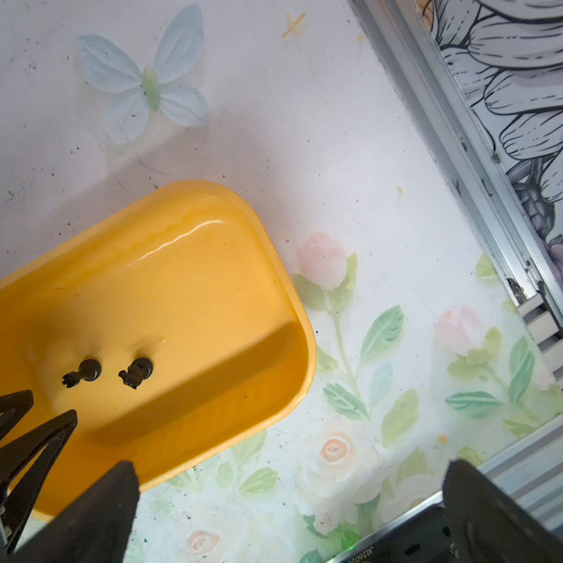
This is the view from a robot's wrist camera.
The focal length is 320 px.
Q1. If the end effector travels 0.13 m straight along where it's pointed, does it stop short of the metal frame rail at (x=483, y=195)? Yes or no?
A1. yes

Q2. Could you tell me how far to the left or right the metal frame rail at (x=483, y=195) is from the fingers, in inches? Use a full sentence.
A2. Taken left-right from the claw, the metal frame rail at (x=483, y=195) is located 6.8 in to the right.

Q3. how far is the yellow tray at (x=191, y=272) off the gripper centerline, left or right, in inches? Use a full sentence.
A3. The arm's lateral step to align the jaws with the yellow tray at (x=191, y=272) is 3.2 in to the left.

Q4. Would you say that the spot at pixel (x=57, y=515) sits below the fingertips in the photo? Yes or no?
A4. Yes.

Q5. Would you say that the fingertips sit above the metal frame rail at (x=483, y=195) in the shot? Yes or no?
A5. No.

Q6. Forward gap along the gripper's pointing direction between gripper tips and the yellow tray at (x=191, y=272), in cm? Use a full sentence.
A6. The approach-axis offset between the TCP and the yellow tray at (x=191, y=272) is 18.8 cm.

